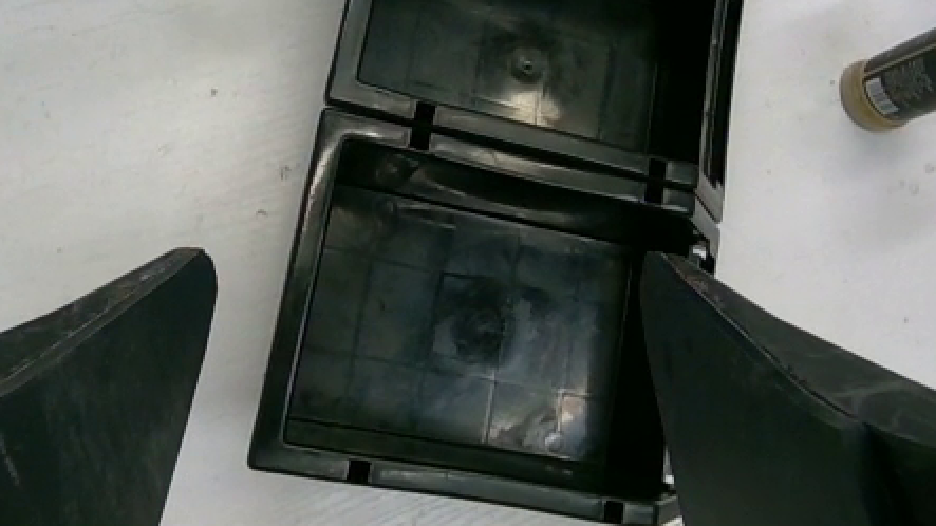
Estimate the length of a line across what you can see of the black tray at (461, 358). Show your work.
Actual size ≈ 11.5 cm
Edges: (460, 496), (524, 160)
Size in pixels = √((524 - 460)² + (496 - 160)²) = 342 px
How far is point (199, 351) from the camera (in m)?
0.144
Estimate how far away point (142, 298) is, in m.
0.118
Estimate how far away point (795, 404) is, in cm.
8.1
